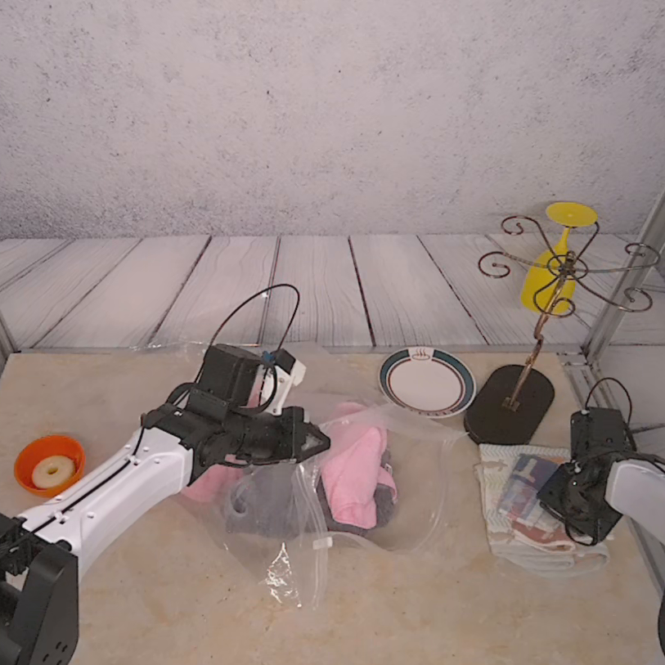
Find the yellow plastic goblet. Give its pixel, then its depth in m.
(550, 283), 0.892 m
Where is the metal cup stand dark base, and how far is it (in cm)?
(521, 397), 111.1 cm
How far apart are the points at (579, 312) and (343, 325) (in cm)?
46.2
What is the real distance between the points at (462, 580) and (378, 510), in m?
0.16
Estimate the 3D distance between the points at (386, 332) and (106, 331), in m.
0.56
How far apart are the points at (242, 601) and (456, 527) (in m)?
0.36
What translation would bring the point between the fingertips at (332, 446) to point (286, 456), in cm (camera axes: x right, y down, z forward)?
-6.4, 0.5, -8.6
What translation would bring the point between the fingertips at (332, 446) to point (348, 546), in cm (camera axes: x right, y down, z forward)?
2.4, 14.1, 2.4
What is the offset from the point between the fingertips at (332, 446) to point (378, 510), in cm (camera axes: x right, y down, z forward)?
8.1, 10.7, 10.8
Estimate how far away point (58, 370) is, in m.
1.23
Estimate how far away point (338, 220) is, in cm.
105.7
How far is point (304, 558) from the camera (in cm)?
81.9
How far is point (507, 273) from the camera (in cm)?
89.2
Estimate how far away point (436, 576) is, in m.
0.93
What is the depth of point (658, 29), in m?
0.83
